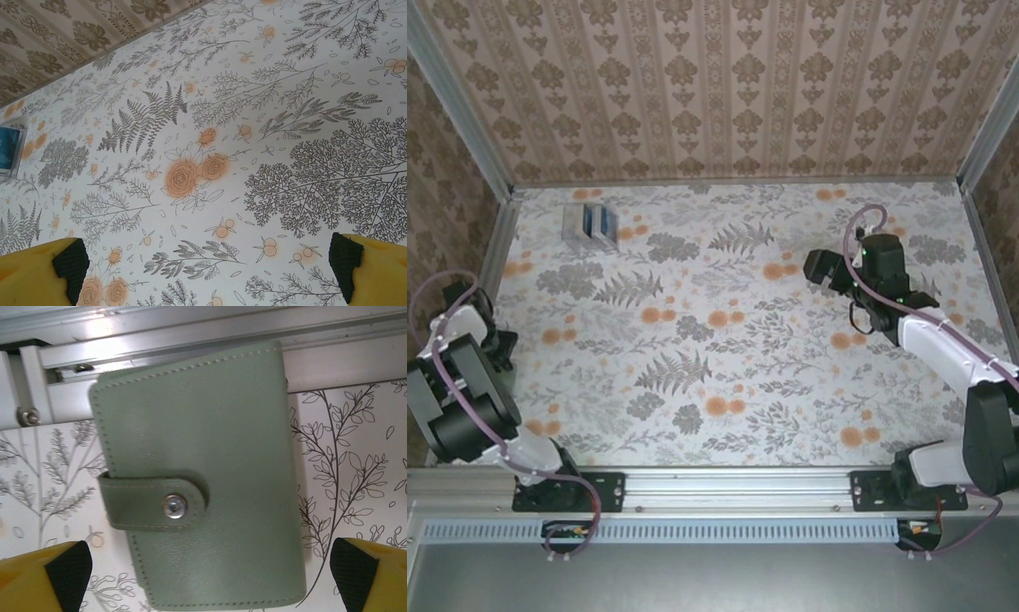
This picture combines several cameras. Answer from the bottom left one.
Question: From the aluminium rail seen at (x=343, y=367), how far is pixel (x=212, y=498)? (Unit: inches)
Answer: The vector from the aluminium rail seen at (x=343, y=367) to pixel (x=212, y=498) has a length of 3.1 inches.

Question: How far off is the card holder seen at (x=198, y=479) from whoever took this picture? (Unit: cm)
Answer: Measured from the camera, the card holder seen at (x=198, y=479) is 9.7 centimeters away.

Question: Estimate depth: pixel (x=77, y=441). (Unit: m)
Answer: Measured from the camera, pixel (x=77, y=441) is 0.116 meters away.

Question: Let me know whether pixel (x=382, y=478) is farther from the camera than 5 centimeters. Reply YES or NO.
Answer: YES.

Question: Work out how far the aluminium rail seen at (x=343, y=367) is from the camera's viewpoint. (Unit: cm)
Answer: From the viewpoint of this photo, the aluminium rail seen at (x=343, y=367) is 10.3 centimeters away.

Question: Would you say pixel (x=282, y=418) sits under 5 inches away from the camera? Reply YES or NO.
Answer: YES.

